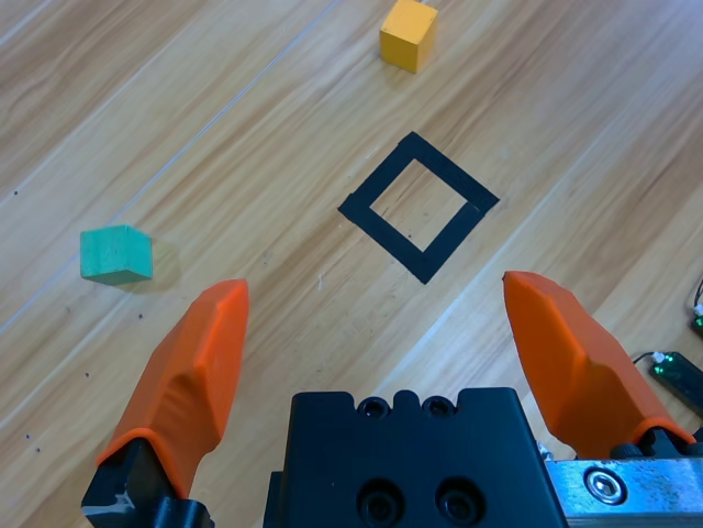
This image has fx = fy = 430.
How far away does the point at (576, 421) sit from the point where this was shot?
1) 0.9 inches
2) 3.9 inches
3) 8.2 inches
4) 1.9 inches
2) 3.9 inches
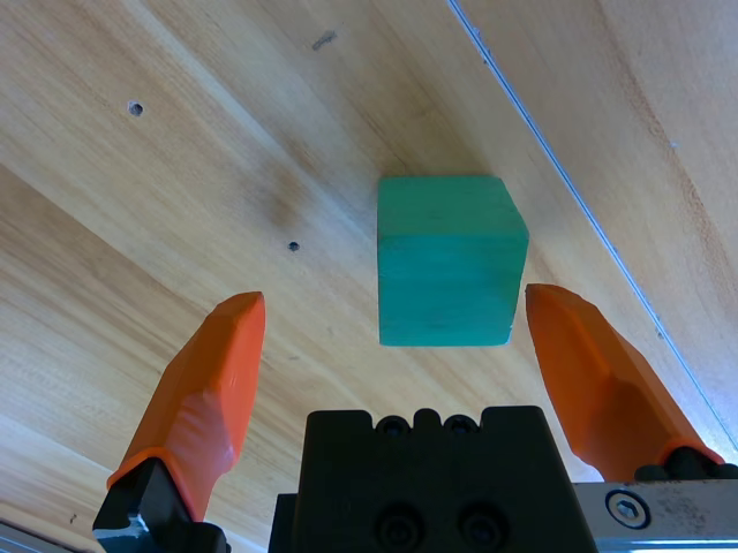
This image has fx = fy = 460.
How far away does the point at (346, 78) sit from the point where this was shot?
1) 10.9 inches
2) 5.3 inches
2) 5.3 inches
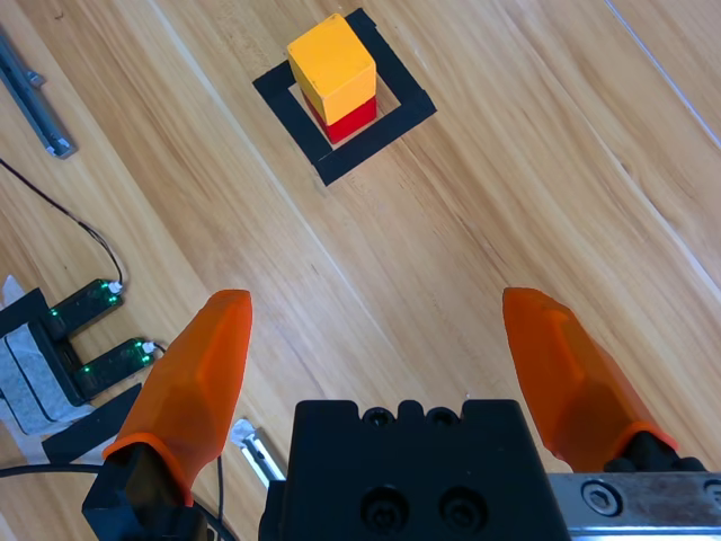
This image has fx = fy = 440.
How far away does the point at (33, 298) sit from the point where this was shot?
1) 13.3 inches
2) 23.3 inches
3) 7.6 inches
1) 13.3 inches
